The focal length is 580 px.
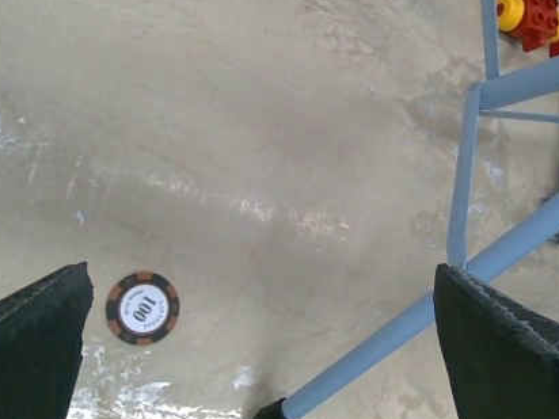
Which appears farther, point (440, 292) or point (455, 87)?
point (455, 87)

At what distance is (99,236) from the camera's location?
0.320m

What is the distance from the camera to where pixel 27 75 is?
309 mm

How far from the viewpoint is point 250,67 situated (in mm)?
361

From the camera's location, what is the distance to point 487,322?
0.361ft

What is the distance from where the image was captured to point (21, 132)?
306 mm

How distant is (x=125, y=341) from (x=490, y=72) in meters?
0.262

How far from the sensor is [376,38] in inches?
15.76

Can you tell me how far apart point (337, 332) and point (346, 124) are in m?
0.136

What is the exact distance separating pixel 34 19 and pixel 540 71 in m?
0.270

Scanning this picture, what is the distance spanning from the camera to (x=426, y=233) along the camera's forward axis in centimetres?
40.8

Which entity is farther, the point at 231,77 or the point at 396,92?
the point at 396,92

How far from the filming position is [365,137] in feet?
1.287

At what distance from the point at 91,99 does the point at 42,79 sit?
0.027 metres

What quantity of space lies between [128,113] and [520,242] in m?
0.217

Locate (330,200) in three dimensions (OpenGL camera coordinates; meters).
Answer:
(0.033, 0.006, -0.378)

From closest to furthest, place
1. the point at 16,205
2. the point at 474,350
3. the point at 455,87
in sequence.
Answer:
the point at 474,350, the point at 16,205, the point at 455,87

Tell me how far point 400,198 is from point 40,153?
0.757ft

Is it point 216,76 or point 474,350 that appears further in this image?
point 216,76

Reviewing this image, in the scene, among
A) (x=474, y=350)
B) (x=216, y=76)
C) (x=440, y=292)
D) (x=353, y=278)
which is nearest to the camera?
(x=474, y=350)

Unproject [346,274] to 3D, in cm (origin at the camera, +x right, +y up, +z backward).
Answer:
(4.4, -4.2, -38.0)

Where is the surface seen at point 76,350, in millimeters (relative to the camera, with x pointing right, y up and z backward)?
(-47, -33, -139)

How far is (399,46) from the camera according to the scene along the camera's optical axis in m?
0.408
